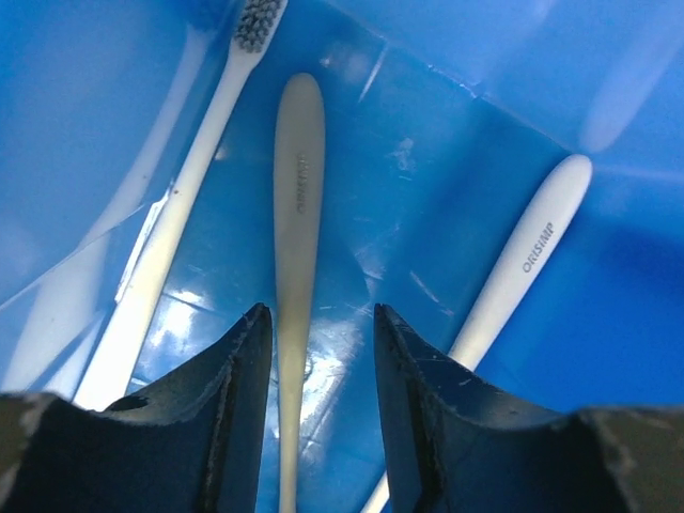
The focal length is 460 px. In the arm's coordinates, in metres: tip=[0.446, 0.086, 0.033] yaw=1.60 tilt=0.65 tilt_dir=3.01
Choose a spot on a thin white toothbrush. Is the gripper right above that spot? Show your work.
Thin white toothbrush: pixel (300, 112)
Spot straight below the gripper: (318, 302)
Error right in the picture ~ -0.005 m
Error up in the picture ~ 0.063 m
Picture right, in the arm's axes = (cos(yaw), sin(yaw)) = (cos(1.60), sin(1.60)) = (-0.029, 1.000)
Picture up, in the arm's axes = (-sin(yaw), cos(yaw)) = (-1.000, -0.029)
Move = error right * picture right + error up * picture up = -0.005 * (-0.029, 1.000) + 0.063 * (-1.000, -0.029) = (-0.063, -0.007) m
Target = tip + move = (0.446, 0.086) + (-0.063, -0.007) = (0.383, 0.079) m
Length of the move = sqrt((-0.063)**2 + (-0.007)**2) = 0.063 m
Lined up (within 0.02 m)? 0.063 >= 0.02, so no
